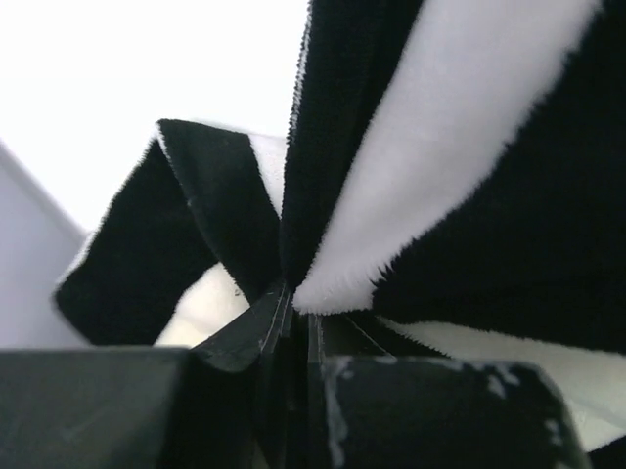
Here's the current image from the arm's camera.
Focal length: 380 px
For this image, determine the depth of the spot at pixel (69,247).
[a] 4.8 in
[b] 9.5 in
b
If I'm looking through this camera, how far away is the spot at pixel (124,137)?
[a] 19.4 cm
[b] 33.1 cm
a
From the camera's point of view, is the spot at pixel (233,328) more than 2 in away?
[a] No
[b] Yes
b
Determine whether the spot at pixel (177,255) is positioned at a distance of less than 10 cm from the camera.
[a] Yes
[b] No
b
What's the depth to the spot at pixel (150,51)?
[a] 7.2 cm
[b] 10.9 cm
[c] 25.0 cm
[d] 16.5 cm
d
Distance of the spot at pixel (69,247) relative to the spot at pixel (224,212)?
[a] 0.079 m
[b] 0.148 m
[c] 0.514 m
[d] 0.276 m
b
